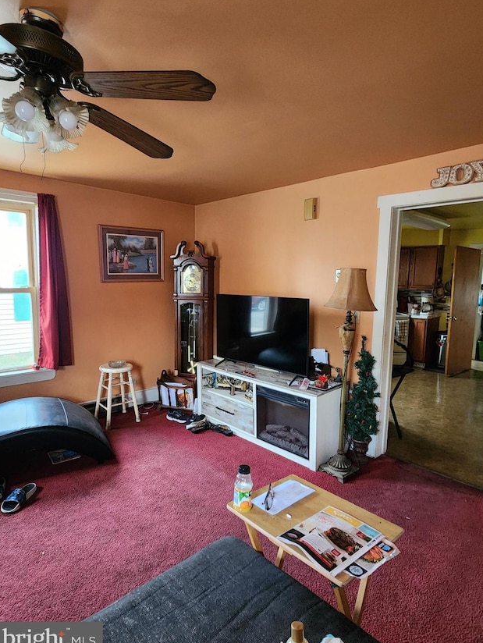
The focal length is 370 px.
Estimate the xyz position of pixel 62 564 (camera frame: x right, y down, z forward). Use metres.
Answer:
(-0.94, 1.28, 1.94)

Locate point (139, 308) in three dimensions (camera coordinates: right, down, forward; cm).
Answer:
(-116, -15, 421)

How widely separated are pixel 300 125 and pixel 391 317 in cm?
162

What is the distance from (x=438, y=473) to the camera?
9.30ft

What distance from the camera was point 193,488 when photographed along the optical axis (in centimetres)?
263

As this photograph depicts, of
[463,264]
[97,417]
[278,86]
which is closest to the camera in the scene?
[278,86]

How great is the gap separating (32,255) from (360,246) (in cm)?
298

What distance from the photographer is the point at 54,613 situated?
1.63m

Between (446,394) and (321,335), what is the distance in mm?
2513

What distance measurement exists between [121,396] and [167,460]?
48.2 inches

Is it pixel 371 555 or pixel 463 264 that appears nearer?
pixel 371 555

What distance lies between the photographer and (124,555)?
1995mm

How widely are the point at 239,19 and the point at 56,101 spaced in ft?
2.33

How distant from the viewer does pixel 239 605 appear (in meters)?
1.27

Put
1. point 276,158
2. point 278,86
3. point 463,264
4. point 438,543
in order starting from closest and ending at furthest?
1. point 278,86
2. point 438,543
3. point 276,158
4. point 463,264

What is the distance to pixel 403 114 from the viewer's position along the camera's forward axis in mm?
1920

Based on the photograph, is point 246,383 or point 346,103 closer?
point 346,103

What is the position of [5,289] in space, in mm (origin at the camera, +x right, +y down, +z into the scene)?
(-2152, -287, 3382)

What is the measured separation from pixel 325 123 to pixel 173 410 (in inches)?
122

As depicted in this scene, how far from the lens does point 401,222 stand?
2891 millimetres

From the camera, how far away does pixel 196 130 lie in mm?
2178

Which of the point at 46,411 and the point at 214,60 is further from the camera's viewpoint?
the point at 46,411

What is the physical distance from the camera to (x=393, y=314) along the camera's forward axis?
296cm
